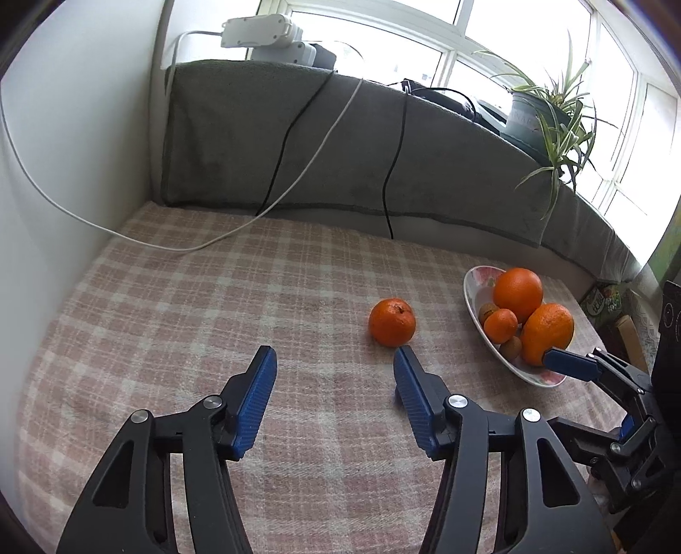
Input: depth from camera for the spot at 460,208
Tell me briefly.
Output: The camera sees the spot at 460,208 at a depth of 37.1cm.
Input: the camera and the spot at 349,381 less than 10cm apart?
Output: no
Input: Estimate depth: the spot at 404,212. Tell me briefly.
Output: The distance from the camera to the spot at 404,212 is 37.0cm.
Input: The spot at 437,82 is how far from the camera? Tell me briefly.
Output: The depth of the spot at 437,82 is 79.7cm.
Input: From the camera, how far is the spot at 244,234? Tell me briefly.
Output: Measured from the camera, the spot at 244,234 is 28.4cm away.
